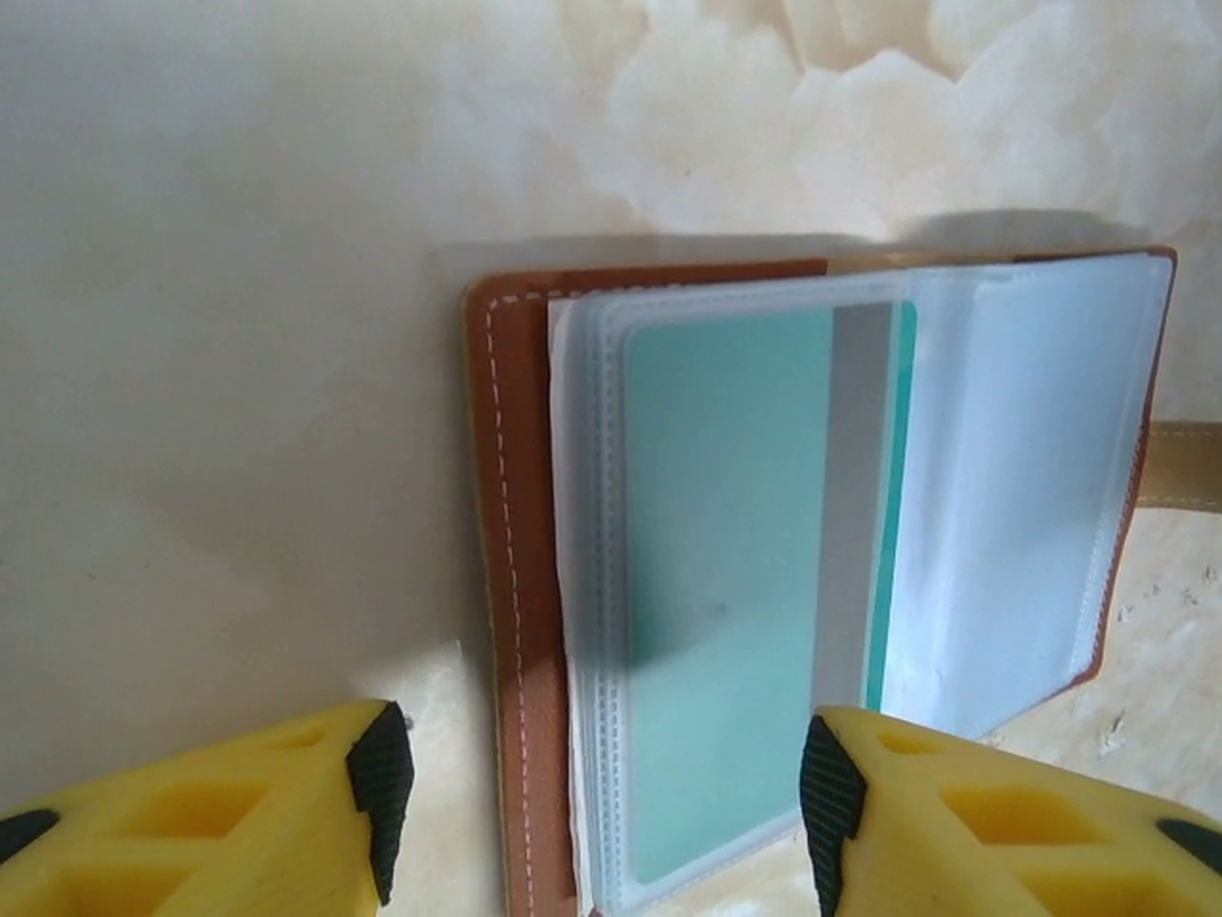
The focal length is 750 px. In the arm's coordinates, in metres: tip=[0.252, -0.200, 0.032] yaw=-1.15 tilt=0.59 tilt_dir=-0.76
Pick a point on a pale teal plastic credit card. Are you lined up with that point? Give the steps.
Pale teal plastic credit card: at (724, 574)
Going straight down, the gripper lands at: (567, 703)
Gap right in the image ~ 0.024 m
Gap up in the image ~ 0.014 m
Image right, in the arm's axes = (cos(yaw), sin(yaw)) = (cos(-1.15), sin(-1.15)) = (0.408, -0.913)
Image up, in the arm's axes = (-sin(yaw), cos(yaw)) = (0.913, 0.408)
Move = gap right * image right + gap up * image up = 0.024 * (0.408, -0.913) + 0.014 * (0.913, 0.408) = (0.023, -0.016) m
New position = tip + move = (0.252, -0.200) + (0.023, -0.016) = (0.275, -0.216) m
Distance to move = sqrt(0.023**2 + (-0.016)**2) = 0.028 m
Lined up (within 0.02 m)? 0.028 >= 0.02, so no
